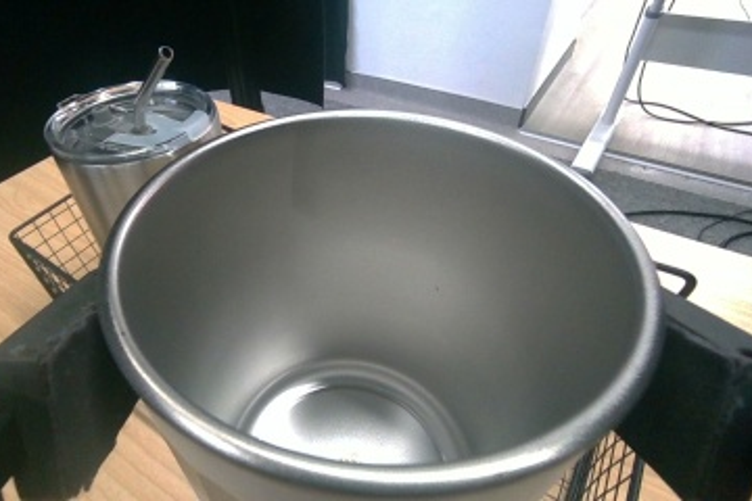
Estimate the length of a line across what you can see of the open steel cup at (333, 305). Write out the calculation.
Real size ≈ 7.8 cm
Endpoints: (105, 305), (659, 305)
Size in pixels = 659 - 105 = 554 px
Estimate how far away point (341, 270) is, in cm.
12.9
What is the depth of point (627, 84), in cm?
152.0
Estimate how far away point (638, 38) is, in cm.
145.5
